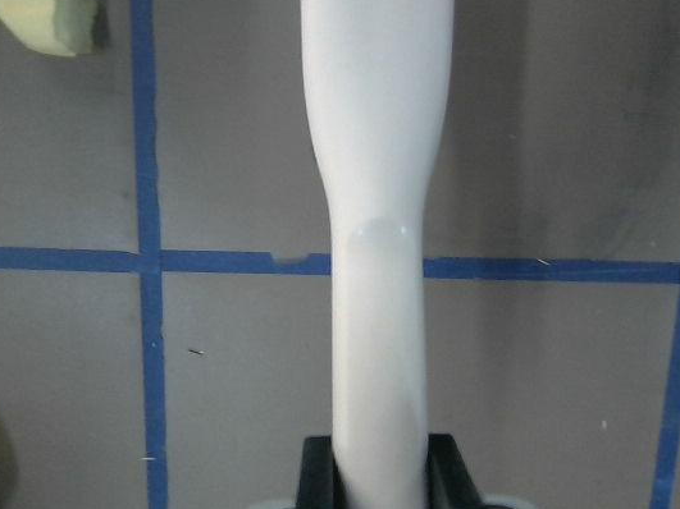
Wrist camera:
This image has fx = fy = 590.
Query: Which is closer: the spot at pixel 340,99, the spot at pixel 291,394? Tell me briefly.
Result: Looks like the spot at pixel 340,99.
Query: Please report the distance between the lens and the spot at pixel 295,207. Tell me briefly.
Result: 0.261 m.
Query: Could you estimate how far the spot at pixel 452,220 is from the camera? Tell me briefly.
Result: 0.263 m.
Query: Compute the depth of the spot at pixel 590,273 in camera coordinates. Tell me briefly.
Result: About 0.268 m from the camera.
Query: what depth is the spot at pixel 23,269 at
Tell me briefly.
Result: I'd estimate 0.265 m.
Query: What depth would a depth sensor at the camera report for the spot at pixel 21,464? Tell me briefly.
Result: Looks like 0.283 m.
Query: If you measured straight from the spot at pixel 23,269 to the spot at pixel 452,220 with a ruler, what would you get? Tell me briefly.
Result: It's about 0.193 m.
